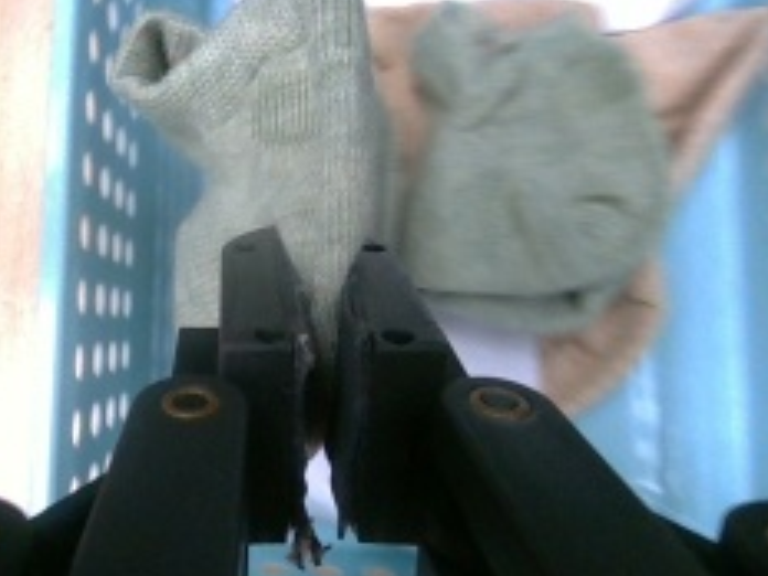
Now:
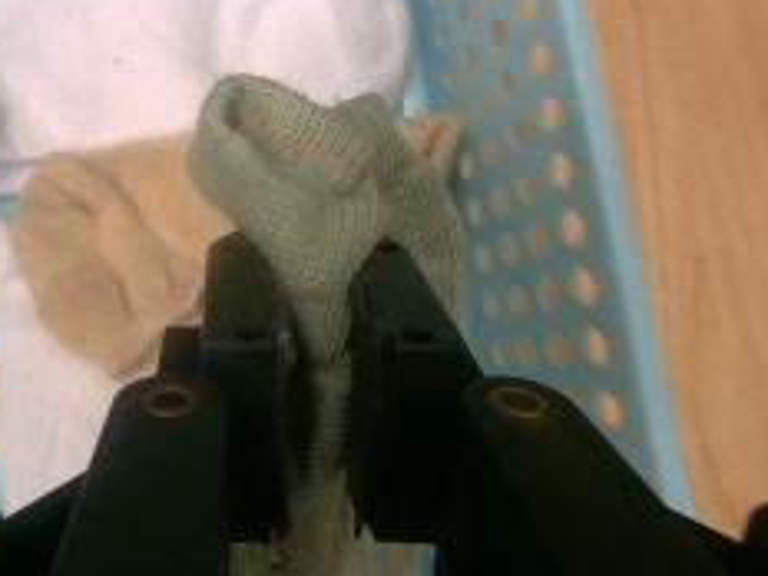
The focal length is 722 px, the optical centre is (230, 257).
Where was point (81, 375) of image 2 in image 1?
hidden
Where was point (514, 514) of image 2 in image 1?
on the gripper
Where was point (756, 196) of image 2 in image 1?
out of view
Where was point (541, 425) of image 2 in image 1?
on the gripper
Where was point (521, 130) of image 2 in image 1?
out of view
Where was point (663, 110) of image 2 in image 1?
out of view
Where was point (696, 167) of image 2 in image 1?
out of view
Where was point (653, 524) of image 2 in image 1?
on the gripper
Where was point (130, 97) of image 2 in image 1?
out of view
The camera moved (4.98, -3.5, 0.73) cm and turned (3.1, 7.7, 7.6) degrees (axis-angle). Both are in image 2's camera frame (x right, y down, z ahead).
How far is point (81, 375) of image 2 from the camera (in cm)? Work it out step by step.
Match in image 1: hidden, so can't triangulate
Depth ≈ 20.3 cm
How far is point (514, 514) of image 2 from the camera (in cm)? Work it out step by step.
Match in image 1: it moves with the camera, so can't triangulate
Depth ≈ 5.9 cm
